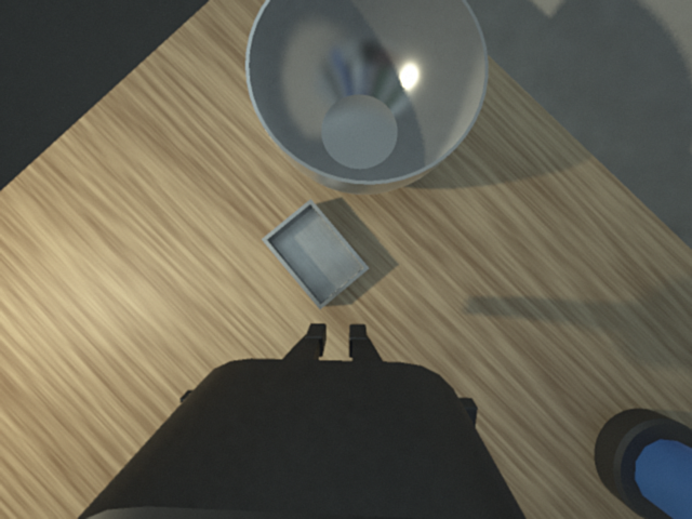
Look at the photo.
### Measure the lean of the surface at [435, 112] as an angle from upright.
approx. 34 deg

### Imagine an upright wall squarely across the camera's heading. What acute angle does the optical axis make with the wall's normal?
approx. 87 deg

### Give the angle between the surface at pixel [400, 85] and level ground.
approx. 44 deg

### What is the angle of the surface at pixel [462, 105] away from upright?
approx. 11 deg

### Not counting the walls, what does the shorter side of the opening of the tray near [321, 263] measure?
approx. 5.1 cm

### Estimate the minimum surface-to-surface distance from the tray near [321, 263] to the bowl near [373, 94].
approx. 2.1 cm

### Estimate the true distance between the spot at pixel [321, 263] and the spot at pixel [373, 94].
approx. 17.3 cm

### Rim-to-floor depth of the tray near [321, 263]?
approx. 1.5 cm

